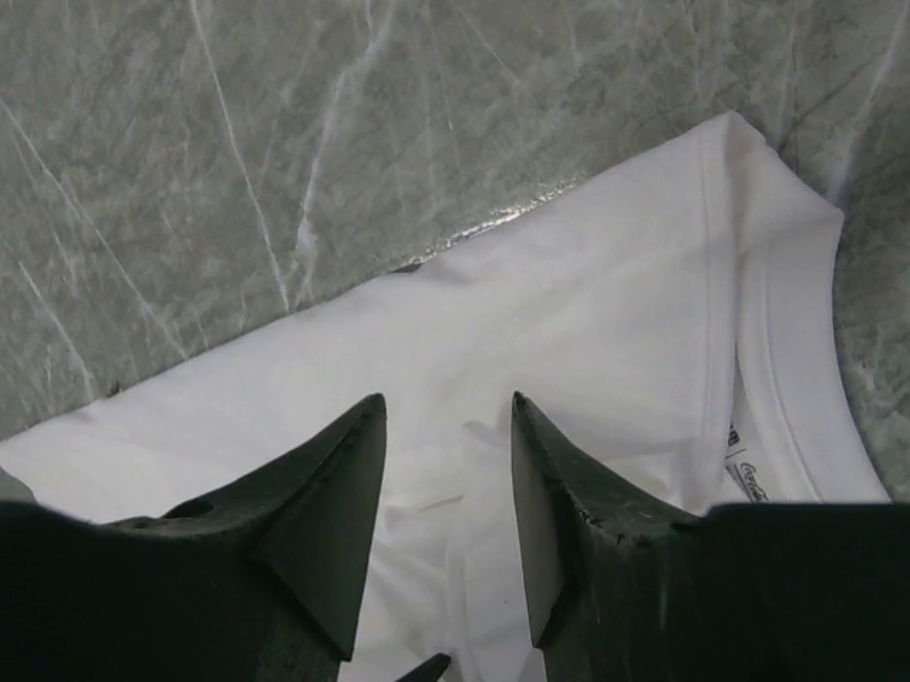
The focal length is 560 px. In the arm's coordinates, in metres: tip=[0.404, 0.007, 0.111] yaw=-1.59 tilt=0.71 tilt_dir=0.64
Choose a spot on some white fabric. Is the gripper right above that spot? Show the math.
White fabric: pixel (614, 304)
Spot straight below the gripper: (562, 319)
Gap right in the image ≈ 0.020 m
Gap up in the image ≈ 0.008 m
Image right, in the arm's axes = (cos(yaw), sin(yaw)) = (cos(-1.59), sin(-1.59)) = (-0.019, -1.000)
Image up, in the arm's axes = (-sin(yaw), cos(yaw)) = (1.000, -0.019)
Move = gap right · image right + gap up · image up = 0.020 · (-0.019, -1.000) + 0.008 · (1.000, -0.019) = (0.008, -0.020) m
Goal = tip + move = (0.404, 0.007) + (0.008, -0.020) = (0.412, -0.013) m
Distance to move = √(0.008² + (-0.020)²) = 0.022 m
Lined up (within 0.02 m)? 0.022 ≥ 0.02, so no
